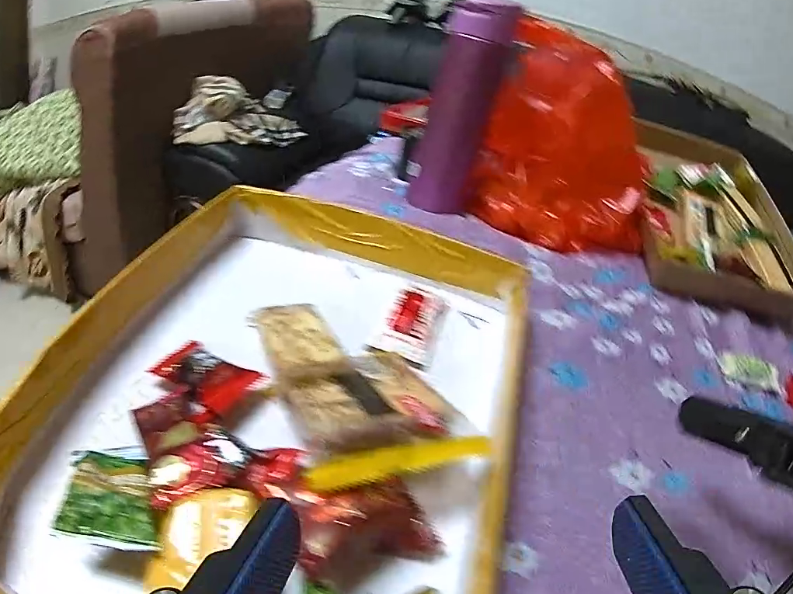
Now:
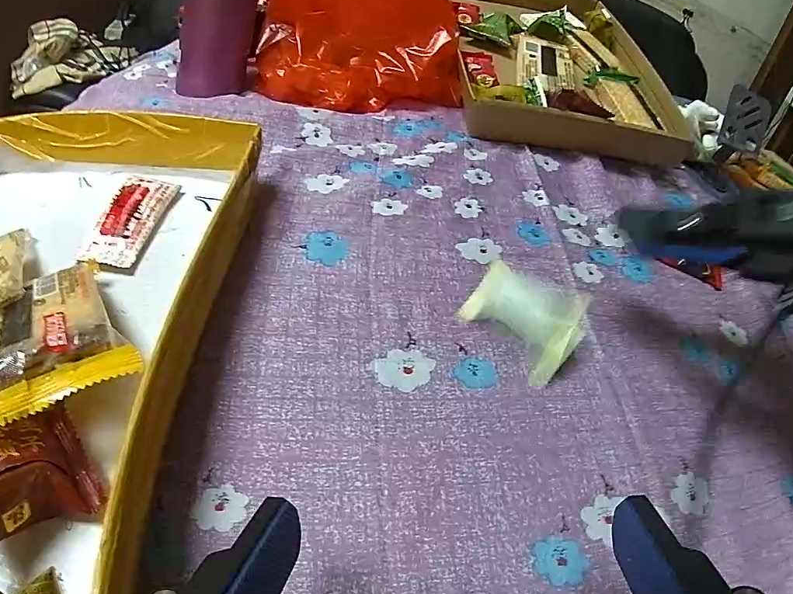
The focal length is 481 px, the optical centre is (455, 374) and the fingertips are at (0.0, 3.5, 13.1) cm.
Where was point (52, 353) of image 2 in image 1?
[418, 429]
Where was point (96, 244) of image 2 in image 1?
[388, 337]
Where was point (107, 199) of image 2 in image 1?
[391, 299]
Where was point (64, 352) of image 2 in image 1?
[430, 431]
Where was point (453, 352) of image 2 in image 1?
[662, 466]
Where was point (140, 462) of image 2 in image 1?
[494, 520]
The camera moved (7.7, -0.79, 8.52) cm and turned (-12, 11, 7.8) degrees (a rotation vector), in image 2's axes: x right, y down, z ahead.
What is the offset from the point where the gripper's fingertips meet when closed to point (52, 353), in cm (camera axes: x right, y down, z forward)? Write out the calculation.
Same point in image 1: (418, 429)
Lens distortion: too large to triangulate
Estimated depth ≈ 11.3 cm
Right of the camera ≈ -12.9 cm
Down from the camera ≈ -0.6 cm
Offset = (right, down, depth) - fingertips = (-12.9, -0.6, 11.3) - (0.0, 3.5, 13.1) = (-12.9, -4.1, -1.8) cm
Would the fingertips close on that exact spot? no
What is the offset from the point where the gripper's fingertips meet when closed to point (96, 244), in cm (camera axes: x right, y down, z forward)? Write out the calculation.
Same point in image 1: (388, 337)
Lens distortion: too large to triangulate
Estimated depth ≈ 18.7 cm
Right of the camera ≈ -18.2 cm
Down from the camera ≈ -6.6 cm
Offset = (right, down, depth) - fingertips = (-18.2, -6.6, 18.7) - (0.0, 3.5, 13.1) = (-18.2, -10.1, 5.6) cm
Would the fingertips close on that exact spot? no
